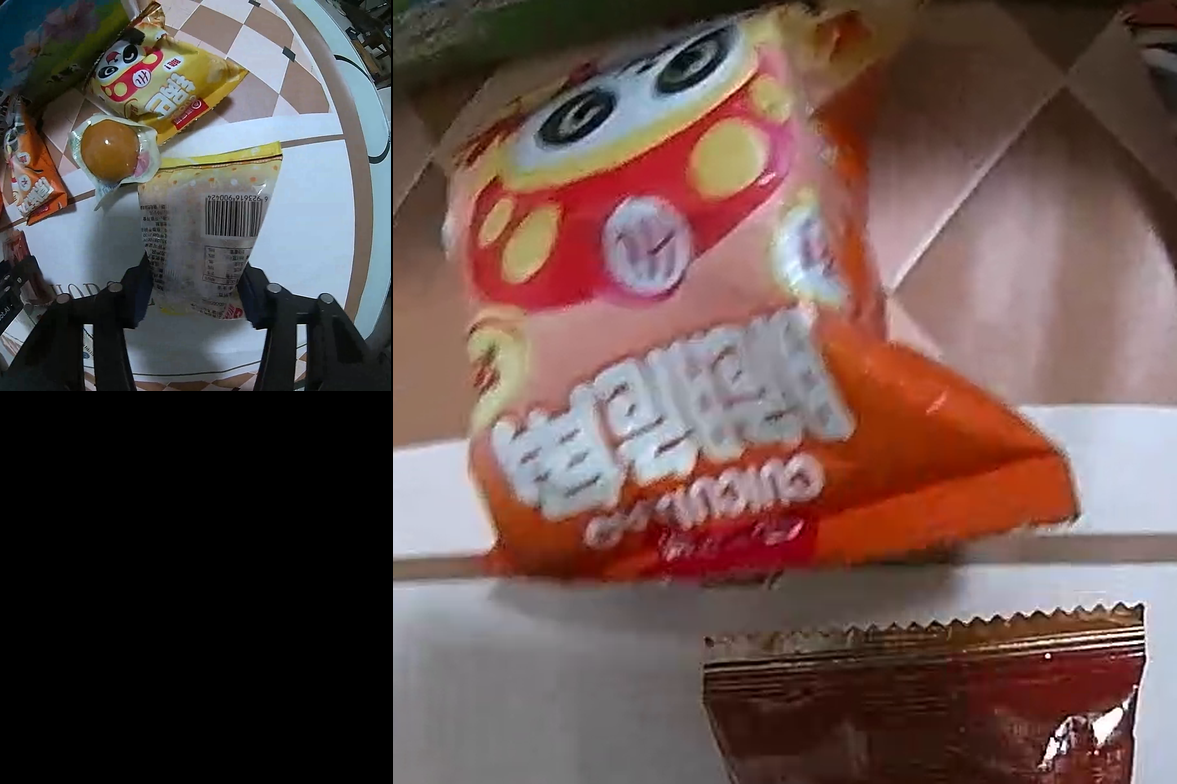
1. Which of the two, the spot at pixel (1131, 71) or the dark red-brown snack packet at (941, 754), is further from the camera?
the spot at pixel (1131, 71)
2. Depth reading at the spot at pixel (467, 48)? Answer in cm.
about 13 centimetres
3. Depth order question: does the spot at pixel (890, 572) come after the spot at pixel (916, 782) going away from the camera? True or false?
true
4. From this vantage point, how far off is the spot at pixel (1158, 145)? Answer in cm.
about 12 centimetres
